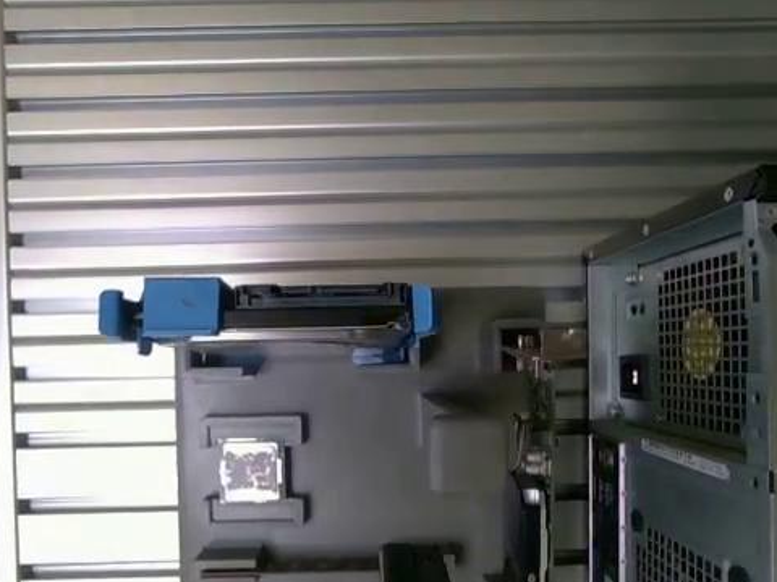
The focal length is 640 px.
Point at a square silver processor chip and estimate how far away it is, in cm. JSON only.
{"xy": [253, 464], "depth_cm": 35.7}
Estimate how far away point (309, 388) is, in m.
0.37
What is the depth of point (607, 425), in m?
0.35
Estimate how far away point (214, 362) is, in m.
0.34
